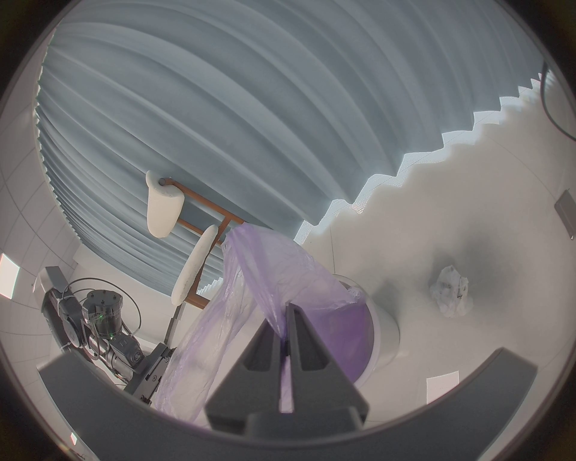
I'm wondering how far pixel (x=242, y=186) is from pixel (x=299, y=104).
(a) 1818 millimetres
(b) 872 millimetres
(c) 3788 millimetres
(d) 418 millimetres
(d) 418 millimetres

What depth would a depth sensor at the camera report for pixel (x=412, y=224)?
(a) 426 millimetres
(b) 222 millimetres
(a) 426 millimetres

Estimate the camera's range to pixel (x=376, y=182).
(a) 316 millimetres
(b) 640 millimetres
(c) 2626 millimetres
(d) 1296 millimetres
(b) 640 millimetres

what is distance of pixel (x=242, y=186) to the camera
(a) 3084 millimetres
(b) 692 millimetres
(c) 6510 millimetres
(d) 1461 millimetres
(b) 692 millimetres

